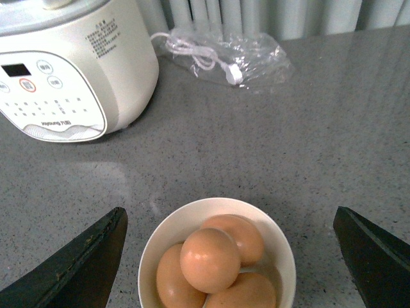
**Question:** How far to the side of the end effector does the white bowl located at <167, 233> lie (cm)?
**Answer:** To be in line with the white bowl located at <167, 233>, the fingertips should slide 4.1 cm left.

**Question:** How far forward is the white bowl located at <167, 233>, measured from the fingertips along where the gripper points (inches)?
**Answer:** Ignoring sideways offset, the white bowl located at <167, 233> is ahead of the fingertips along the tool axis by 3.2 in.

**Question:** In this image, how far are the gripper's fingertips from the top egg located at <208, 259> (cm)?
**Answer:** The distance from the fingertips to the top egg located at <208, 259> is 7.3 cm.

